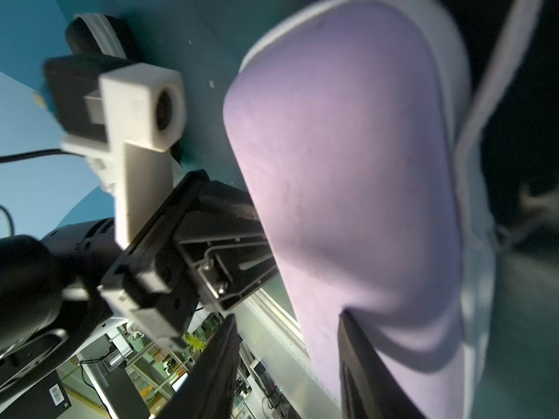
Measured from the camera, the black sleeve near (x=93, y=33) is 22 centimeters away.
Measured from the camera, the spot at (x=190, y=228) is 14 centimeters away.
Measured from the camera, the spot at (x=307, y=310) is 11 centimeters away.
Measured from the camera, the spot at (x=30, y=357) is 17 centimeters away.
